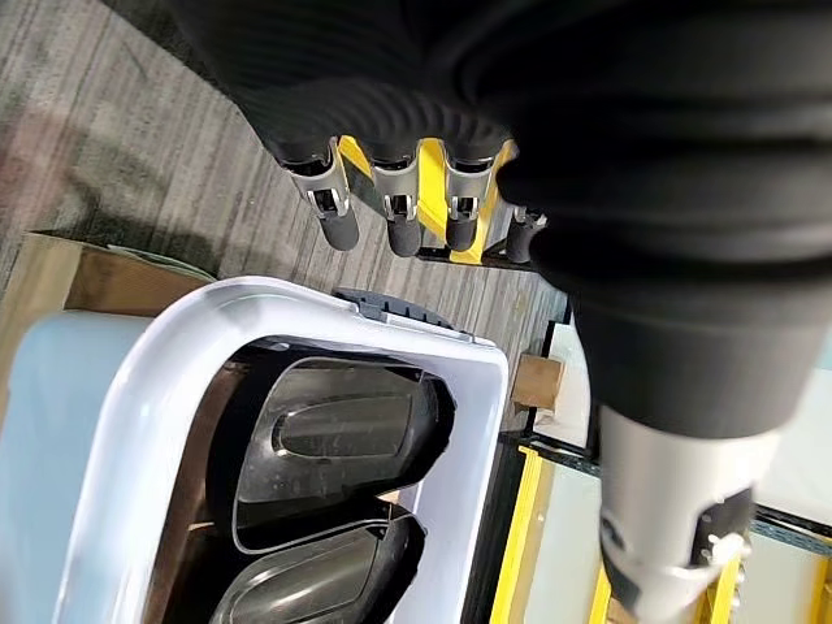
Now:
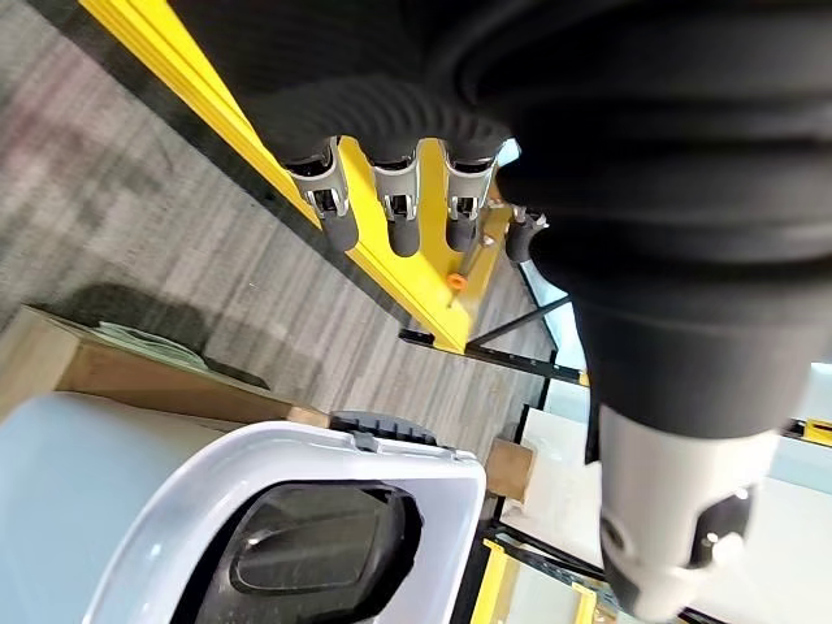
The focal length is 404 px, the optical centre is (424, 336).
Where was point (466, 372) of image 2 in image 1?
[486, 289]
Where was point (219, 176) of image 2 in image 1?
[196, 81]
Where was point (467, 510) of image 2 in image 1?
[494, 394]
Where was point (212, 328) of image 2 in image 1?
[221, 250]
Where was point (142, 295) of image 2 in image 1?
[144, 219]
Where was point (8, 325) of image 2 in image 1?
[19, 253]
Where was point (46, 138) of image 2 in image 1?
[8, 51]
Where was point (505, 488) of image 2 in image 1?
[534, 398]
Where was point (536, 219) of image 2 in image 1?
on the gripper
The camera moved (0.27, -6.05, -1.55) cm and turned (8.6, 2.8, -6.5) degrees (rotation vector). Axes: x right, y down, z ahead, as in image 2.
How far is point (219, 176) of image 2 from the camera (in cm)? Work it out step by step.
In image 1: (196, 81)
Lens distortion: small
With the camera's turn undone = (196, 81) rotated by (-8.6, -2.8, 6.5) degrees = (215, 131)
Parallax in y = 131 - 176 = -45 px
Pixels from centre = 131 - 336 = -205 px
Depth = (focal length × move down - pixels from centre × move ahead) / parallax = (404 × (-6.05) - (-205) × (-1.55)) / (-45) = (-2444.2 - 317.75) / (-45) = -2761.95 / (-45) = 61.4 cm
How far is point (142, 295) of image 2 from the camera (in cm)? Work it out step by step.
In image 1: (144, 219)
Lens distortion: small
With the camera's turn undone = (144, 219) rotated by (-8.6, -2.8, 6.5) degrees = (137, 248)
Parallax in y = 248 - 295 = -47 px
Pixels from centre = 248 - 336 = -88 px
Depth = (focal length × move down - pixels from centre × move ahead) / parallax = (404 × (-6.05) - (-88) × (-1.55)) / (-47) = (-2444.2 - 136.4) / (-47) = -2580.6 / (-47) = 54.9 cm
